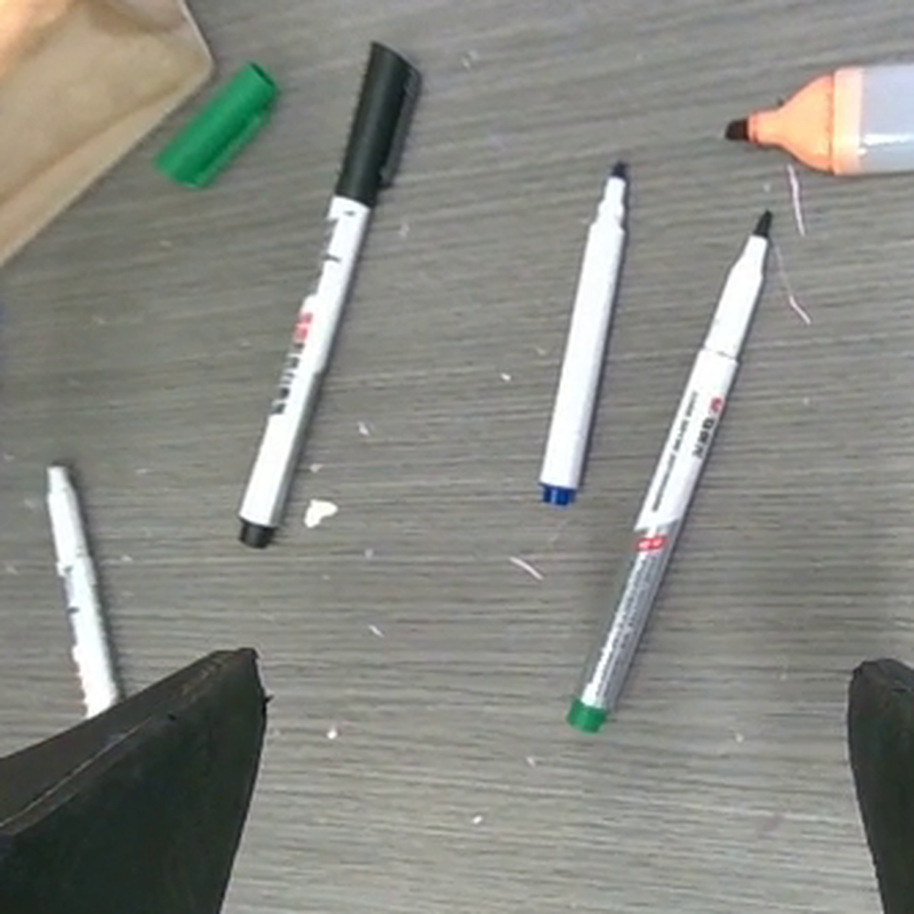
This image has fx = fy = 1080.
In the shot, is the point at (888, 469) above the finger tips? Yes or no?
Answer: Yes.
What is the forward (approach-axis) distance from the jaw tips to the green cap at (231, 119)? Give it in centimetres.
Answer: Approximately 20.6 centimetres.
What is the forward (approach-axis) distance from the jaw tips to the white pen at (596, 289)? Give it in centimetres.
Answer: Approximately 14.1 centimetres.
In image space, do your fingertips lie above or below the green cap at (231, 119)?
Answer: Below.
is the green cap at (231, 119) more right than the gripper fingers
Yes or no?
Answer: no
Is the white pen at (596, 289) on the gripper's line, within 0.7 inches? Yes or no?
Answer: no
